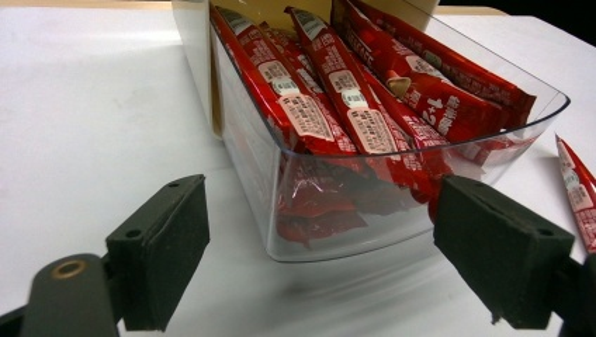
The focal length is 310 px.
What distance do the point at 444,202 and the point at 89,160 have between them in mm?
179

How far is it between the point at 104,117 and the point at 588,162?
0.350 metres

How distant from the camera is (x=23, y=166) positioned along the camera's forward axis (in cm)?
16.0

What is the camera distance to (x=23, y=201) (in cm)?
14.6

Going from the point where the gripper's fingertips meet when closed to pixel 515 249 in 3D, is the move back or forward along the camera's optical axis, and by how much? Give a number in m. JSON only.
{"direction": "back", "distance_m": 0.046}

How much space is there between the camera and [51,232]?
0.452 ft

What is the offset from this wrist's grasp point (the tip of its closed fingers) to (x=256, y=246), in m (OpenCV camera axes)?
(-0.030, 0.031, 0.035)

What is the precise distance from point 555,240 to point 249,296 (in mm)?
109

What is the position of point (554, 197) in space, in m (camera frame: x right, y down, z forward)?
(0.171, 0.019, 0.199)

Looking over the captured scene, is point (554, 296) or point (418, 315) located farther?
point (418, 315)

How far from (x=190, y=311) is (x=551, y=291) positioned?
119 mm

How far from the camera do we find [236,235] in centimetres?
15.0

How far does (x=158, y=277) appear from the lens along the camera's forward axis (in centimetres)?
6.5

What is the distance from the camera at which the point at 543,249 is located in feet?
0.205

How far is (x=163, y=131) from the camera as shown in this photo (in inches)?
7.60

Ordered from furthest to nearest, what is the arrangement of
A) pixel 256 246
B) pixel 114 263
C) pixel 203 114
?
pixel 203 114 > pixel 256 246 > pixel 114 263

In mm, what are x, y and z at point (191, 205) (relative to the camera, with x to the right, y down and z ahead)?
(-29, 10, 83)

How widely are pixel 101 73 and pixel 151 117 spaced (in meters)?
0.067

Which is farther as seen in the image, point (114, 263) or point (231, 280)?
point (231, 280)

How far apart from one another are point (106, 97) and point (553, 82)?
0.423 m

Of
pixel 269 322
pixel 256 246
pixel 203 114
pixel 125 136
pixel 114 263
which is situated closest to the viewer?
pixel 114 263

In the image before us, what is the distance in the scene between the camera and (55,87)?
0.207m

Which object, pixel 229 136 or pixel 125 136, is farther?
pixel 125 136

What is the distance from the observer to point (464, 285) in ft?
0.485

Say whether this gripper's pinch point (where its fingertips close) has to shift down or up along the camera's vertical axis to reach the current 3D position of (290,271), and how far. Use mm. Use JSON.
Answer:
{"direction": "down", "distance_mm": 41}

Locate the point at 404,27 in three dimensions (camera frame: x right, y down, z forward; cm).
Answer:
(6.3, -8.2, 17.6)

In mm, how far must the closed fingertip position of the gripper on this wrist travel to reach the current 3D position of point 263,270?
55
